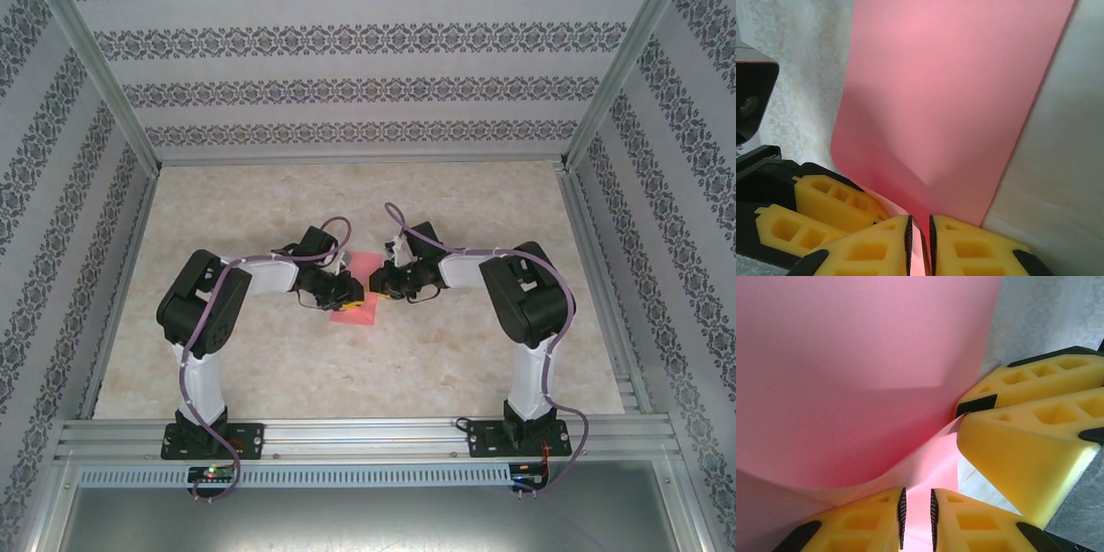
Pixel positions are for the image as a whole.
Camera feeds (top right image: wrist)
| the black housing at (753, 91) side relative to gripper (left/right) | left |
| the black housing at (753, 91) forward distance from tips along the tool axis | 1.0 in |
